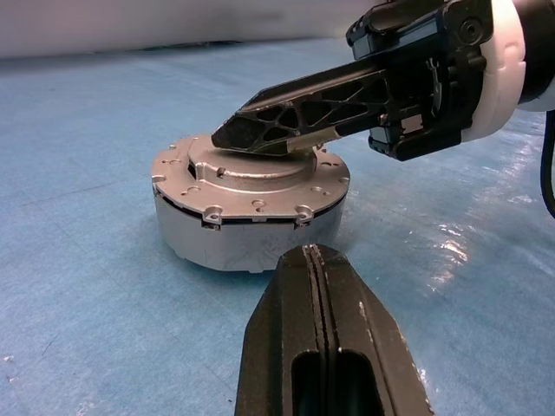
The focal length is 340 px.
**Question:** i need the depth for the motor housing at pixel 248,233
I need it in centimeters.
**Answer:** Around 13.3 centimeters.

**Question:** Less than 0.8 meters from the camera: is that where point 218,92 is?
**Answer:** yes

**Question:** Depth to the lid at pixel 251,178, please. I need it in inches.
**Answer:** 5.4 inches.

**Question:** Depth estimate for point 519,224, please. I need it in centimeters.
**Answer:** Maybe 21.7 centimeters.

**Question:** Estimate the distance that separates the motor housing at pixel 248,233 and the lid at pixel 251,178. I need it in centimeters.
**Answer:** 2.2 centimeters

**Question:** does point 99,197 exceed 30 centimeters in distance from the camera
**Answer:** no

